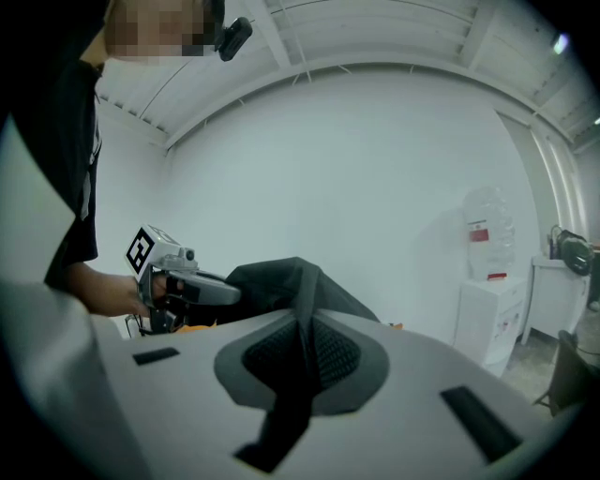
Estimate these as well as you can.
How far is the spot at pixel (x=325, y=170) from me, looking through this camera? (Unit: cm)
~85.9 centimeters.
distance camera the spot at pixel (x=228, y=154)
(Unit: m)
~1.133 meters.
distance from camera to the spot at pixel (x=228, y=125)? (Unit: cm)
~119.2 centimeters.
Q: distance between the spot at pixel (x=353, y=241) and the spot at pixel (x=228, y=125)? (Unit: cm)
~172.4 centimeters.
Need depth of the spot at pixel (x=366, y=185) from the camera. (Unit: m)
~0.781 meters.
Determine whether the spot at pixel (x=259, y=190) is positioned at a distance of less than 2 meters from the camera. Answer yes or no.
Yes.
